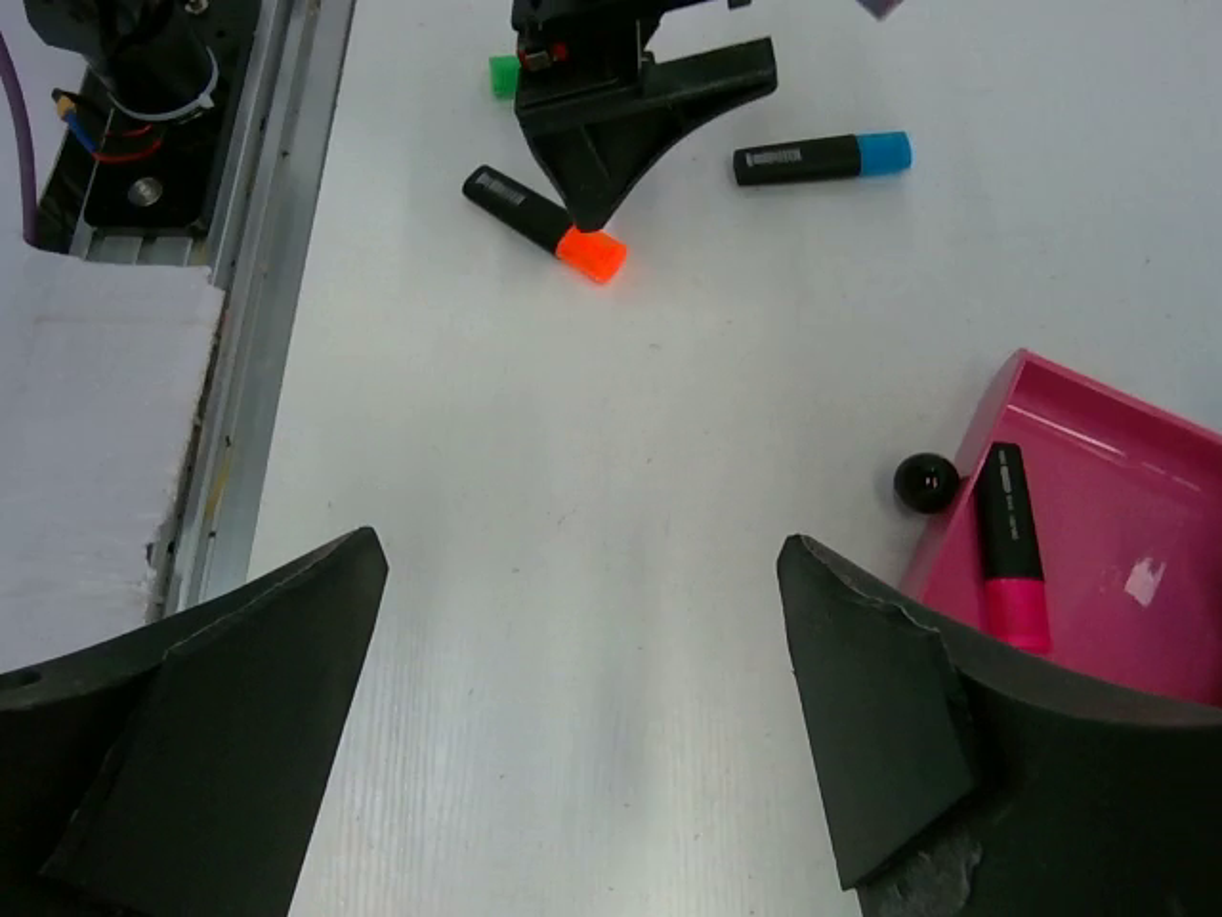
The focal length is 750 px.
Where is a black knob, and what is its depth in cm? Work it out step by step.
Position in the image: (927, 478)
Edges: (927, 453), (927, 512)
Size in pixels = 512 - 453 = 59 px
True size: about 2.9 cm
Distance = focal length * true size / size in pixels = 750 * 2.9 / 59 = 36.9 cm
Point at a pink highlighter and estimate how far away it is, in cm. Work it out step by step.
Position in the image: (1016, 600)
Edges: (981, 553), (1038, 547)
Size in pixels = sqrt((1038 - 981)^2 + (553 - 547)^2) = 57 px
True size: about 2.6 cm
Distance = focal length * true size / size in pixels = 750 * 2.6 / 57 = 34.2 cm
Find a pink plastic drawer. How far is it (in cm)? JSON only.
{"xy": [1127, 476], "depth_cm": 38.5}
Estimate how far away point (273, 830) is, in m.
0.104
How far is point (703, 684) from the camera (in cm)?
35.7
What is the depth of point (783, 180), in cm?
44.8
